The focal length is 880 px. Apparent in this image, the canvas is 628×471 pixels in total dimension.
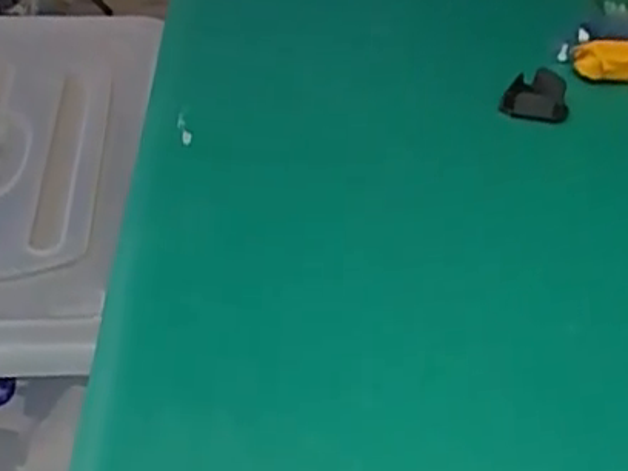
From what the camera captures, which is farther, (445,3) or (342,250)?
(342,250)

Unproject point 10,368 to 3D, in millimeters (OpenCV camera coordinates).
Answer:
(-285, 125, 822)

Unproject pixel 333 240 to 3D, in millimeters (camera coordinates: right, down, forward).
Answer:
(21, 6, 971)

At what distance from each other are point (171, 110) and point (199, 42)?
124 mm

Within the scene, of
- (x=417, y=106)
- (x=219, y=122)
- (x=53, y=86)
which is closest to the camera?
(x=417, y=106)

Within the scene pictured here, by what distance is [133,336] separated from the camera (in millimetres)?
1289

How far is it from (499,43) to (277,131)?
238 millimetres

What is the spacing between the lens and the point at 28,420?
1039 mm

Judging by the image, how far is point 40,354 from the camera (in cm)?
82.5

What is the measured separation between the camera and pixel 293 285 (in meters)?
1.072

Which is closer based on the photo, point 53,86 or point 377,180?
point 377,180

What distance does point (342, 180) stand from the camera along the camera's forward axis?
90.7 centimetres

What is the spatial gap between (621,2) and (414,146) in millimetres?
275

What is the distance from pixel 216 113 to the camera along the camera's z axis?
2.996 ft

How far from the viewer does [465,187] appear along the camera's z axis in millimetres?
870

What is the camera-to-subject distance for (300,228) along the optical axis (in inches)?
39.61

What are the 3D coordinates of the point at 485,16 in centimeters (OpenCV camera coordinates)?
(15.1, -19.3, 77.0)

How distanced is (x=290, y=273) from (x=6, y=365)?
0.387 m

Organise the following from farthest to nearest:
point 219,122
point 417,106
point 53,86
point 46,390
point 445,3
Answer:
point 53,86 > point 46,390 > point 219,122 > point 417,106 > point 445,3

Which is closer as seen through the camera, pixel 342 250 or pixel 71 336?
pixel 71 336

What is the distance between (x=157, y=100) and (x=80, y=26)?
1.248 feet

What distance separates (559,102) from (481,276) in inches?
13.46

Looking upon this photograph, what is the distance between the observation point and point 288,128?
92.0 centimetres
